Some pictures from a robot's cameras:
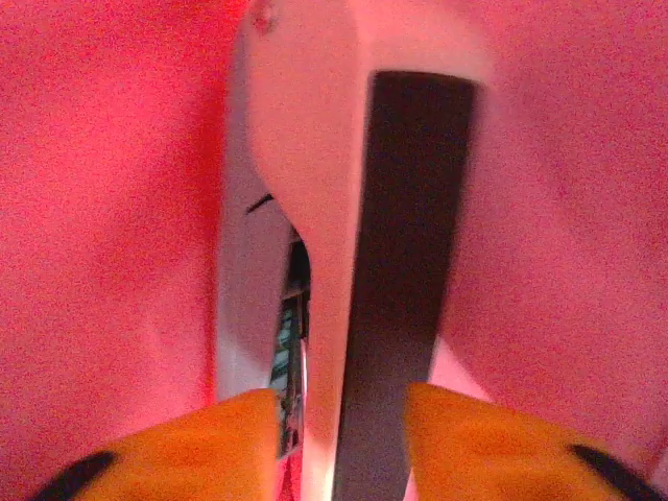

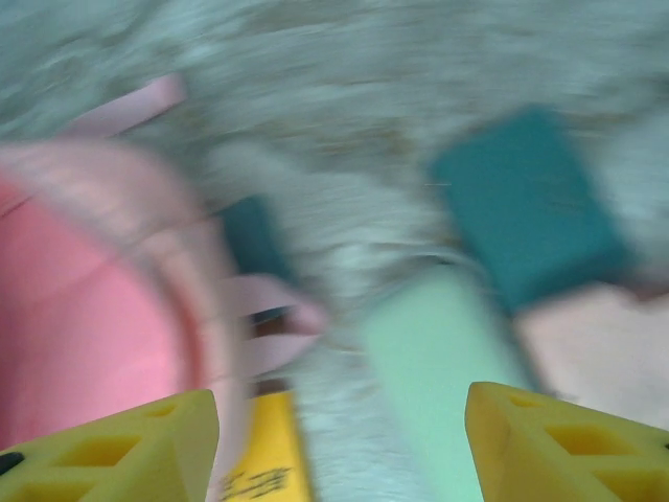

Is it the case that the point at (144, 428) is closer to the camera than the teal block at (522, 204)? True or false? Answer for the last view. true
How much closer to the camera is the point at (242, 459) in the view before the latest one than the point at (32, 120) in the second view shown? 362 millimeters
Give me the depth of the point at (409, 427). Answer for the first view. around 90 millimeters
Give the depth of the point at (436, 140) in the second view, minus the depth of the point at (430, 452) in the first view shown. 201 millimeters
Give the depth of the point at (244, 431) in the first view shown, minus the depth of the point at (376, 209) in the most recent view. -212 millimeters
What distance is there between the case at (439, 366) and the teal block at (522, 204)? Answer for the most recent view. around 104 millimeters
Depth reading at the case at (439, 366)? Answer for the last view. around 217 millimeters
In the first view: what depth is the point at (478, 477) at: around 56 millimeters
